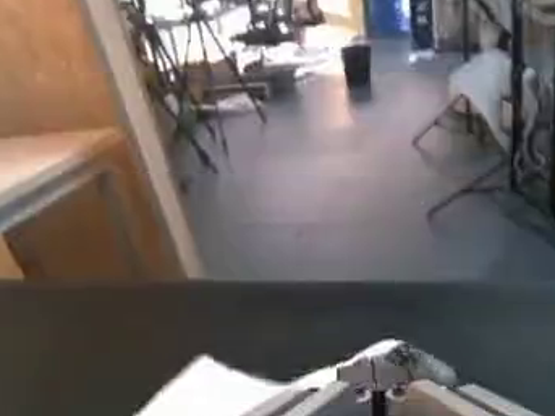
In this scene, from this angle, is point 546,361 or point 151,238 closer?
point 546,361

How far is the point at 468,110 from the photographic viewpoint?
10.427ft

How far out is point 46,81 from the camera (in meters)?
1.366

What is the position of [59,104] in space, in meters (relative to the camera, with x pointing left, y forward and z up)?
(0.527, 1.384, 0.249)

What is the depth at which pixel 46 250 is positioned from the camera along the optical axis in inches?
59.95

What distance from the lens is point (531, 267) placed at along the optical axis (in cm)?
178.2

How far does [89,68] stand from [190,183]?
209.7cm

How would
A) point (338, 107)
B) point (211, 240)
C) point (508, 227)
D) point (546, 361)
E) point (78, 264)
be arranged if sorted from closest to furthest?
point (546, 361), point (78, 264), point (508, 227), point (211, 240), point (338, 107)

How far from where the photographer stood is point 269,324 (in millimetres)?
389

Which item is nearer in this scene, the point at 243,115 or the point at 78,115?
the point at 78,115

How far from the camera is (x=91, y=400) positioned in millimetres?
357

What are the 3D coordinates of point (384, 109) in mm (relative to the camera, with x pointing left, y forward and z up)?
(-860, 4195, 782)

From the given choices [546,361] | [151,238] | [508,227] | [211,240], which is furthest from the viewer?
[211,240]

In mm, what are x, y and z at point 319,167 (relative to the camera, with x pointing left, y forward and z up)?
(-267, 3254, 243)

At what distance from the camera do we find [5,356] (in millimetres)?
428

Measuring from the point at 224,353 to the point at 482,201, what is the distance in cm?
223.9

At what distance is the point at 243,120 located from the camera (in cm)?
463.8

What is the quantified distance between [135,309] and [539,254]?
1771 mm

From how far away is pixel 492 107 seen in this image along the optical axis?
294.5 cm

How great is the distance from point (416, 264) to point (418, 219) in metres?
0.402

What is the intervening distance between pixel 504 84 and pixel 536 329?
303.4 cm

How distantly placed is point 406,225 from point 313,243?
16.86 inches

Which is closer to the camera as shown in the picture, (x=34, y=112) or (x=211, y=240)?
(x=34, y=112)
